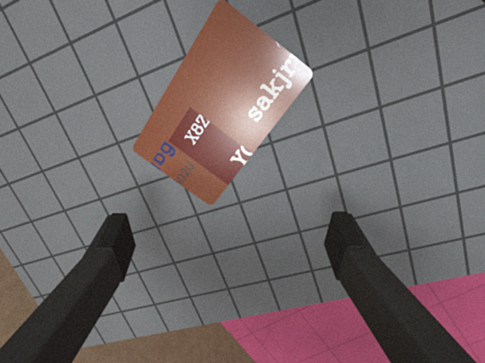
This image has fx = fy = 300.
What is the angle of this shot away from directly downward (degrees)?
19

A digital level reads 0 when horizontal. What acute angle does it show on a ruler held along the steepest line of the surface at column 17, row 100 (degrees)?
0

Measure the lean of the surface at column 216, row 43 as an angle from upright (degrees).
90

